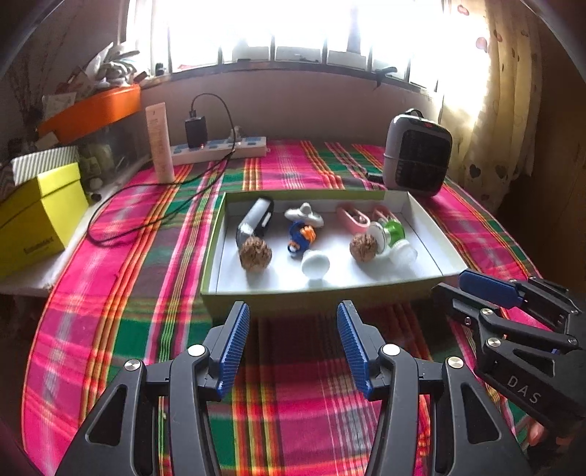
Guess how far the shallow green-rimmed box @ (315, 291) is from the lens.
Around 154 mm.
Is the grey heater @ (416, 154) further away from the camera than the black charger @ (196, 132)? Yes or no?
No.
Range to the dark case @ (256, 222)?
Around 222 mm.
Give me the range from the camera to the point at (354, 183).
Around 352 mm.
What distance separates the white knob @ (315, 262) from the camera?
Around 191 mm.
Check: the pale tube @ (160, 143) nearer than 100 mm to camera? Yes or no?
No.
Is the point at (386, 357) located more distant from the camera compared to the point at (457, 300)? Yes or no?
No.
For this photo, is the point at (334, 402) or the point at (430, 133) closer to the camera?
The point at (334, 402).
